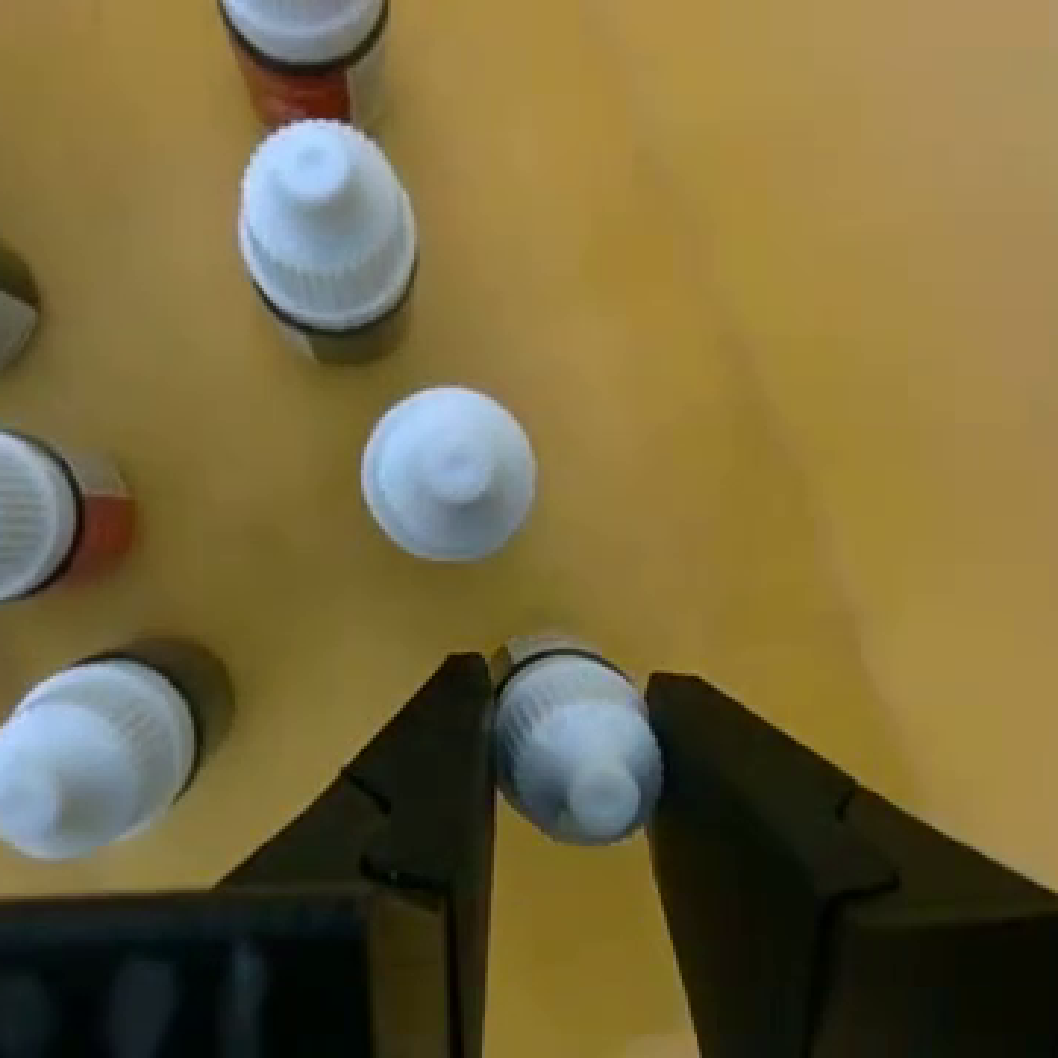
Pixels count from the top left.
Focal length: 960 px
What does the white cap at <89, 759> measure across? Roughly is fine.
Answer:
2 centimeters
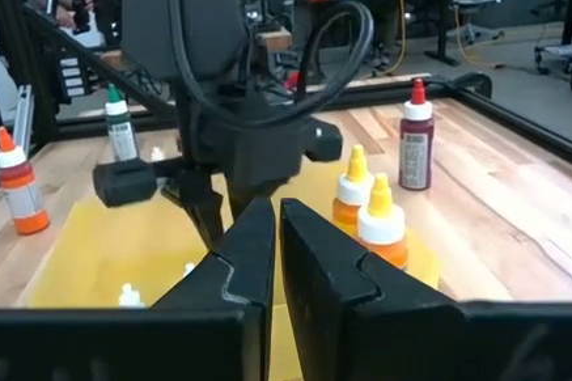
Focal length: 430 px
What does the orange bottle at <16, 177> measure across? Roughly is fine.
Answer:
3 centimeters
